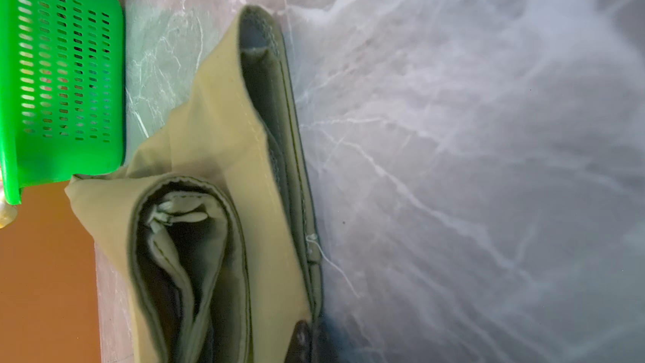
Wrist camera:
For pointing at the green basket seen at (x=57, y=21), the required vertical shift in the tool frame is up.
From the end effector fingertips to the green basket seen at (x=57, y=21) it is 358 millimeters.
